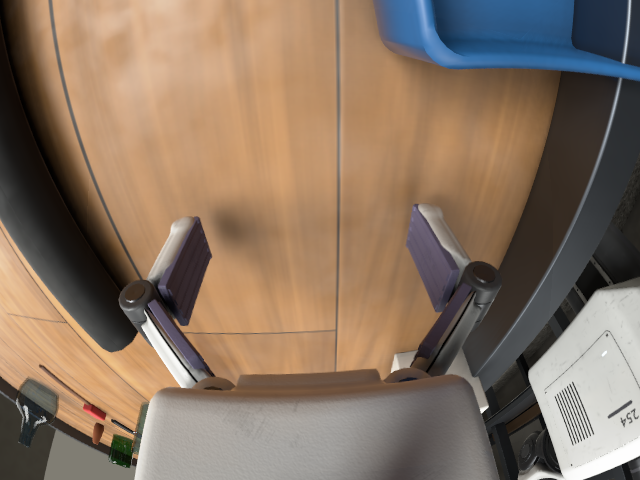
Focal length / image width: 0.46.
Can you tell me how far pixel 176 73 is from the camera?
0.328 ft

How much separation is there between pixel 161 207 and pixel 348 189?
9.7 centimetres

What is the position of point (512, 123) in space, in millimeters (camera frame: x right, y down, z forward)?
(96, -58, 119)

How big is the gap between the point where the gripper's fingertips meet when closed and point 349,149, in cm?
4.1

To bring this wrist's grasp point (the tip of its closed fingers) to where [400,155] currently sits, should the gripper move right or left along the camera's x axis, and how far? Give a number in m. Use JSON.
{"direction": "right", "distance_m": 0.043}

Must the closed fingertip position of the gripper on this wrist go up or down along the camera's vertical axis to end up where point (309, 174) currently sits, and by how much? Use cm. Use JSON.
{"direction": "up", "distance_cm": 2.5}

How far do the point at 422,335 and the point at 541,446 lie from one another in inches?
19.03

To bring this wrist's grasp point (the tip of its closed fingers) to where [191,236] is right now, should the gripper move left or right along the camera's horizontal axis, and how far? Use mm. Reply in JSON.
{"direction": "left", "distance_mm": 48}

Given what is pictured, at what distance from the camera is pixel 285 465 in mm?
41

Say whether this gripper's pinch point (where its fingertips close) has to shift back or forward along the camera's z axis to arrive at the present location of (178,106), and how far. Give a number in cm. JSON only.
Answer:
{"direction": "back", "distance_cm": 2.7}

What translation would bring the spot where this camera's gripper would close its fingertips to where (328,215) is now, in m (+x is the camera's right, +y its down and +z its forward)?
(0.010, -0.008, 0.014)

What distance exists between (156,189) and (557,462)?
727mm

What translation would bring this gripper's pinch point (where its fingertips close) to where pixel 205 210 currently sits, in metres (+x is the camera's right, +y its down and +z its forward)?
(-0.052, -0.010, 0.007)

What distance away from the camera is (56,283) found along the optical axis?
4.74 inches

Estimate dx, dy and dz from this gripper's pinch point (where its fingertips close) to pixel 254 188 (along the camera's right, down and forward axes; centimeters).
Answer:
(-2.5, -2.0, 0.2)

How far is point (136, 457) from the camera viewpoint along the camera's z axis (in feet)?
2.884

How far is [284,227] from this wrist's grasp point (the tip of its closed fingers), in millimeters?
21

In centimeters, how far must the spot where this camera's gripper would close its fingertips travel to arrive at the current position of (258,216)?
2.9

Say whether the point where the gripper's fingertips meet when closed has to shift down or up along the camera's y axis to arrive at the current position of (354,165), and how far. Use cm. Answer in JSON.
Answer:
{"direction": "up", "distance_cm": 2.9}

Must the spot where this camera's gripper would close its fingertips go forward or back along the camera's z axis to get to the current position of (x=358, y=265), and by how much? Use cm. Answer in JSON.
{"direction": "forward", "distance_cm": 3.7}
